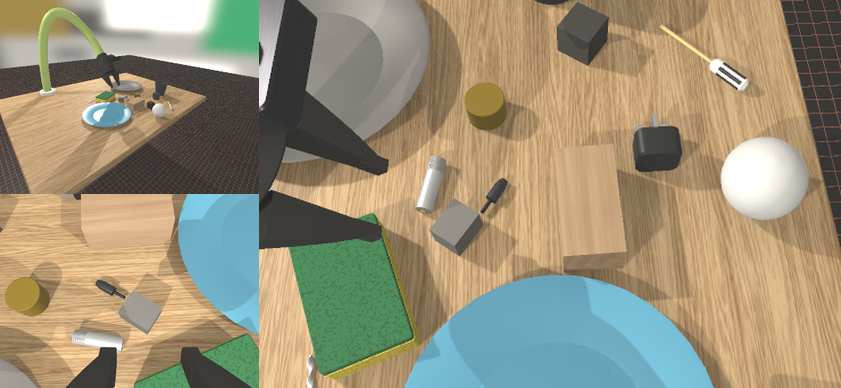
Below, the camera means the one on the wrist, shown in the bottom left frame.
left or right of the gripper, the plug seen at (108, 288)? left
I need to know which of the block seen at (140, 311) and the cylinder is closer to the gripper fingertips. block
From the wrist camera view, is the battery on the gripper's left side? Return a boolean. true
Is the sponge seen at (226, 355) on the left or right of the gripper as seen in the photo? right
Please estimate how far the sponge seen at (226, 355) lies ahead of the gripper tips along its pointing axis. Use millimeters. 37
Does the TCP fall short of the plug seen at (108, 288) after 76 mm along its heading? Return a boolean. true
